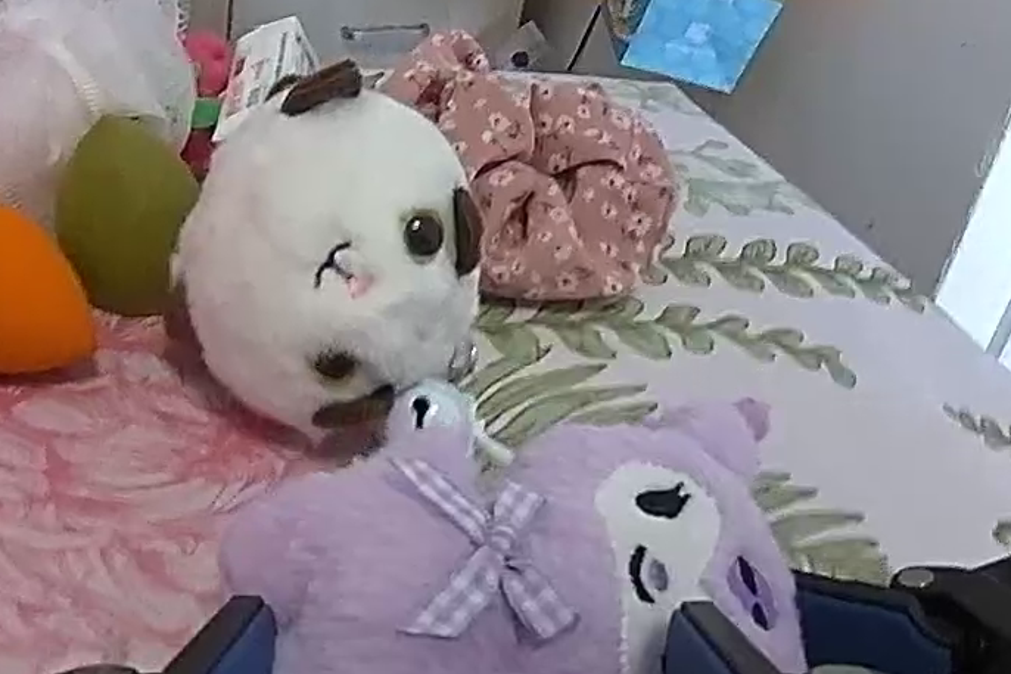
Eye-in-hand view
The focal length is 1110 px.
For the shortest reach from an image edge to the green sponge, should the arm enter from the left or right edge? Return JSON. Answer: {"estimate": "left"}
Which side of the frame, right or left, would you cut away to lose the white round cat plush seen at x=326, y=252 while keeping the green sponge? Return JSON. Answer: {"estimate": "right"}
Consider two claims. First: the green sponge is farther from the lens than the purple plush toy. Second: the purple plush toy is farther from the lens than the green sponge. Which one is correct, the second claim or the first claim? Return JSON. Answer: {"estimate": "the first claim"}
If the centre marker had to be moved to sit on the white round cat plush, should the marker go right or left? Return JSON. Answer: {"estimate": "left"}
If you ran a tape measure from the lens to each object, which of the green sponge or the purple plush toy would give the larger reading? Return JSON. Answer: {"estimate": "the green sponge"}
